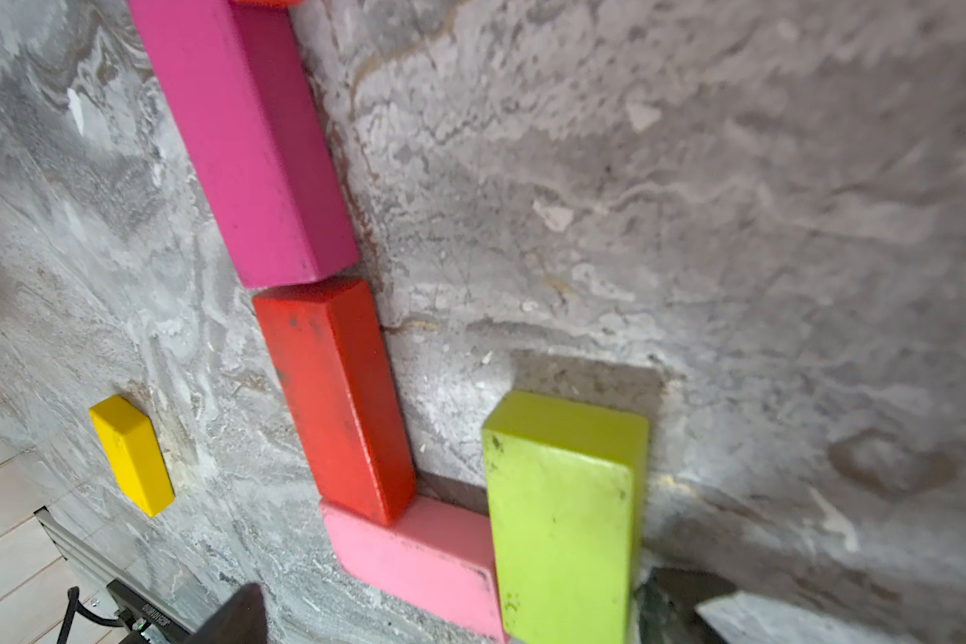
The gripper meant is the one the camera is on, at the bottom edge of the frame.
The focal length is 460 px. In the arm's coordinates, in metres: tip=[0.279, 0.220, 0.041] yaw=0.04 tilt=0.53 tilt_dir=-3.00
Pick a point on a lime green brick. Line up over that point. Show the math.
Lime green brick: pixel (560, 535)
Spot straight below the gripper: (493, 553)
Error right in the image ≈ 0.015 m
Error up in the image ≈ 0.014 m
Image right, in the arm's axes = (cos(yaw), sin(yaw)) = (cos(0.04), sin(0.04)) = (0.999, 0.040)
Image up, in the arm's axes = (-sin(yaw), cos(yaw)) = (-0.040, 0.999)
Move = error right × image right + error up × image up = 0.015 × (0.999, 0.040) + 0.014 × (-0.040, 0.999) = (0.014, 0.015) m
Target = tip + move = (0.279, 0.220) + (0.014, 0.015) = (0.293, 0.235) m
Distance to move = √(0.014² + 0.015²) = 0.021 m
Lined up to begin with (within 0.02 m)? 0.021 ≥ 0.02, so no
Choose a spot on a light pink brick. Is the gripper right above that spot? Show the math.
Light pink brick: pixel (417, 563)
Spot straight below the gripper: (493, 553)
Error right in the image ≈ -0.022 m
Error up in the image ≈ -0.018 m
Image right, in the arm's axes = (cos(yaw), sin(yaw)) = (cos(0.04), sin(0.04)) = (0.999, 0.040)
Image up, in the arm's axes = (-sin(yaw), cos(yaw)) = (-0.040, 0.999)
Move = error right × image right + error up × image up = -0.022 × (0.999, 0.040) + (-0.018) × (-0.040, 0.999) = (-0.021, -0.019) m
Target = tip + move = (0.279, 0.220) + (-0.021, -0.019) = (0.258, 0.201) m
Distance to move = √((-0.021)² + (-0.019)²) = 0.028 m
Lined up (within 0.02 m)? 0.028 ≥ 0.02, so no
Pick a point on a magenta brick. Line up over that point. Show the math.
Magenta brick: pixel (246, 122)
Spot straight below the gripper: (493, 553)
Error right in the image ≈ -0.055 m
Error up in the image ≈ 0.082 m
Image right, in the arm's axes = (cos(yaw), sin(yaw)) = (cos(0.04), sin(0.04)) = (0.999, 0.040)
Image up, in the arm's axes = (-sin(yaw), cos(yaw)) = (-0.040, 0.999)
Move = error right × image right + error up × image up = -0.055 × (0.999, 0.040) + 0.082 × (-0.040, 0.999) = (-0.058, 0.080) m
Target = tip + move = (0.279, 0.220) + (-0.058, 0.080) = (0.221, 0.300) m
Distance to move = √((-0.058)² + 0.080²) = 0.099 m
Lined up to begin with (within 0.02 m)? 0.099 ≥ 0.02, so no
